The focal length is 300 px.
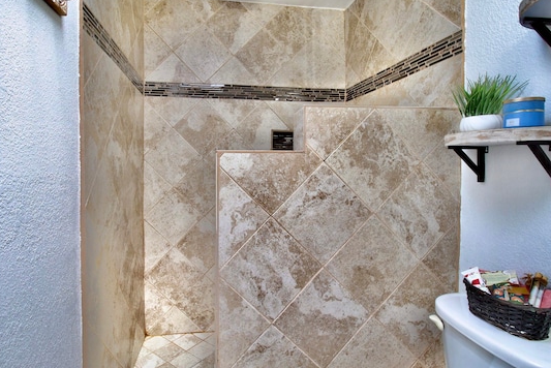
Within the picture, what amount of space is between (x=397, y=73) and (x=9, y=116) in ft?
5.62

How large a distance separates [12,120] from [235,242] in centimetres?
81

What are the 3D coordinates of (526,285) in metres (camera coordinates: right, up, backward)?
(0.77, -0.31, -1.00)

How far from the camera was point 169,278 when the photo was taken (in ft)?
6.48

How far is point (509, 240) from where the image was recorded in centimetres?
115

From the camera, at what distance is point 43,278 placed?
2.25 feet

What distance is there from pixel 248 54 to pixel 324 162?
122 centimetres

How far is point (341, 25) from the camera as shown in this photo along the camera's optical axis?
2.22 metres

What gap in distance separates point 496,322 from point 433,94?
38.6 inches

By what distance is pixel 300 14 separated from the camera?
213 centimetres

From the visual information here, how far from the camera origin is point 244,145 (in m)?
2.07

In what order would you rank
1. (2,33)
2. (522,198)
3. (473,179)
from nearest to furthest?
1. (2,33)
2. (522,198)
3. (473,179)

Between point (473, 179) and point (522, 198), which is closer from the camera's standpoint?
point (522, 198)

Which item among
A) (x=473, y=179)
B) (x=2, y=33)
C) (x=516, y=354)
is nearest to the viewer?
(x=2, y=33)

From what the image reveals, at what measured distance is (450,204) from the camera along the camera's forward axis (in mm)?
1352

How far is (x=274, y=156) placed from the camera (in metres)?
1.21

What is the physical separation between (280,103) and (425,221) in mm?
1238

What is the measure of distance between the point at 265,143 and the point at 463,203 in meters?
1.22

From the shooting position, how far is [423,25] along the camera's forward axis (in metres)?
1.49

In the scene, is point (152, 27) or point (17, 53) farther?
point (152, 27)

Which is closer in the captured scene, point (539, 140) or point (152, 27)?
point (539, 140)

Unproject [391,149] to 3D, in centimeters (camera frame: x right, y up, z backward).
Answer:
(49, 15, -130)

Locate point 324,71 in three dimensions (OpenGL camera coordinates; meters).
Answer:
(0.35, 0.83, -2.21)
